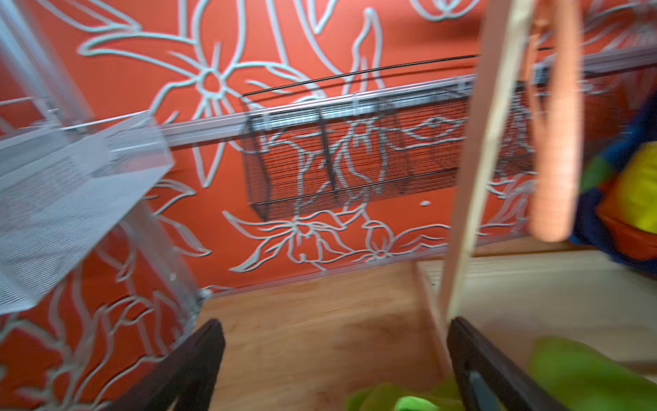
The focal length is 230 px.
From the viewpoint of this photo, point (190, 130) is 0.376 meters away.
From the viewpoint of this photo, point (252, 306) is 0.565 meters away.
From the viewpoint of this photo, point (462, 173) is 0.297 meters away.
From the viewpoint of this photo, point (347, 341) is 0.471 meters away.
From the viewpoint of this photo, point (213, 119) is 0.381 meters away.
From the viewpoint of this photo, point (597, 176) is 0.462 meters away.
